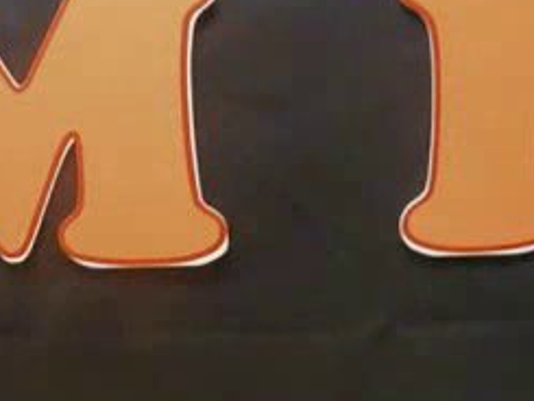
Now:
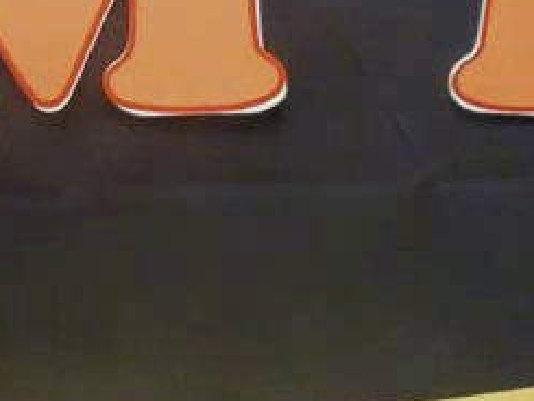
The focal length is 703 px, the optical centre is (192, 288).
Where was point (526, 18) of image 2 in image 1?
[482, 150]
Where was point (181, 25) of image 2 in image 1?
[125, 182]
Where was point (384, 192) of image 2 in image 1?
[341, 335]
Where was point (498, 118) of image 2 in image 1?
[458, 260]
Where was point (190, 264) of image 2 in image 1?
out of view
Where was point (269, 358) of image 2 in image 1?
out of view
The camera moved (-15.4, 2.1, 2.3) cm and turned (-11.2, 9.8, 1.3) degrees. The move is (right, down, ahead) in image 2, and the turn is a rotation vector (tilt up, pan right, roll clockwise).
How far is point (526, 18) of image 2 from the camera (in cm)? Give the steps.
Match in image 1: (482, 150)
Lens distortion: too large to triangulate
Depth by eye ≈ 55.8 cm
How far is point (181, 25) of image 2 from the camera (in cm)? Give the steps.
Match in image 1: (125, 182)
Lens distortion: too large to triangulate
Depth by eye ≈ 53.8 cm
